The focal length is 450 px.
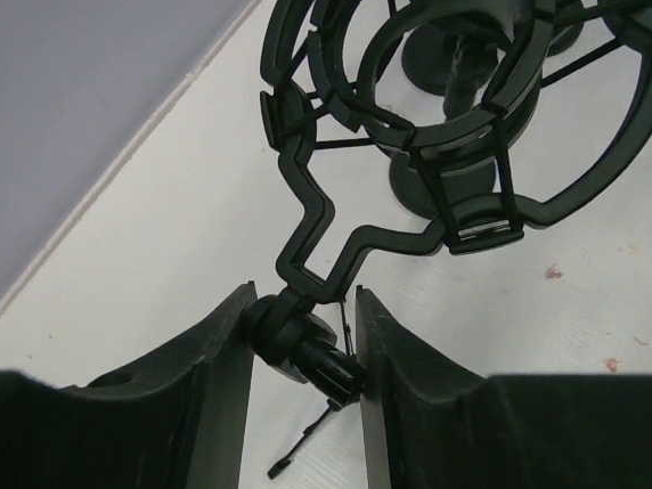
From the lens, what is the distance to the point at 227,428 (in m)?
0.10

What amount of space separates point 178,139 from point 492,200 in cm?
47.8

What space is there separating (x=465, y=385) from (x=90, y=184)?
0.55 meters

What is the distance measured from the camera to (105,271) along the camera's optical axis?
480 mm

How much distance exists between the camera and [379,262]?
0.45m

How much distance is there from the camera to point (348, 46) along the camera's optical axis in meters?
0.55

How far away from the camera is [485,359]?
40.5cm

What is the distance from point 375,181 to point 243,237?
15.4 cm

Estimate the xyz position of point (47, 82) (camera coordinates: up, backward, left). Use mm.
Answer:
(155, -424, 267)

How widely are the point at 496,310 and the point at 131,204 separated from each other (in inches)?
16.00

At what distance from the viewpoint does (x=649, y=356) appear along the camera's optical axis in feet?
1.28

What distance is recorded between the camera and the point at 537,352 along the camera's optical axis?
40.2cm

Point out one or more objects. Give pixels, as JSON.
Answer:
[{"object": "mount", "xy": [461, 102]}]

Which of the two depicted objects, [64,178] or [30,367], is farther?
[64,178]

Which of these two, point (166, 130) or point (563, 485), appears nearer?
point (563, 485)

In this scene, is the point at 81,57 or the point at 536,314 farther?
the point at 81,57

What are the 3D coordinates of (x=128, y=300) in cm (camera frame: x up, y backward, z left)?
(-5.8, -46.5, 20.7)

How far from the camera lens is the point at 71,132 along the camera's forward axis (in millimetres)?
470
